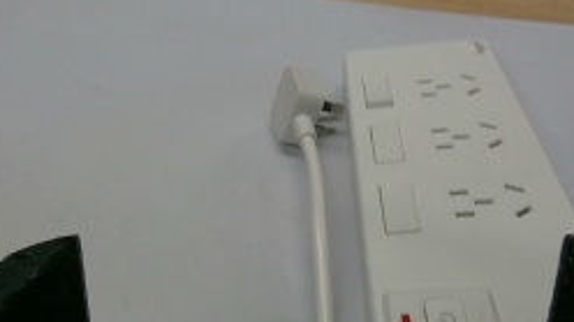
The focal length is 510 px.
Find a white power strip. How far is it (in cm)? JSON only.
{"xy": [466, 214], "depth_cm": 20.9}
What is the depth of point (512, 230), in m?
0.201
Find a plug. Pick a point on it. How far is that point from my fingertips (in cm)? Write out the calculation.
Where the fingertips would meet: pixel (309, 249), depth ≈ 11.2 cm
Plug: pixel (299, 98), depth ≈ 26.7 cm
Forward = object depth − fingertip depth = 26.7 − 11.2 = 15.5 cm
Right of the fingertips ≈ 0.7 cm
Down from the fingertips ≈ -7.1 cm
Total distance = √(forward² + right² + down²) = √(15.5² + 0.7² + (-7.1)²) = 17.1 cm
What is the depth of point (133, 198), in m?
0.281
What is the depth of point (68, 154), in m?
0.318
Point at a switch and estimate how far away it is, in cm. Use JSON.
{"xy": [378, 96], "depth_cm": 27.1}
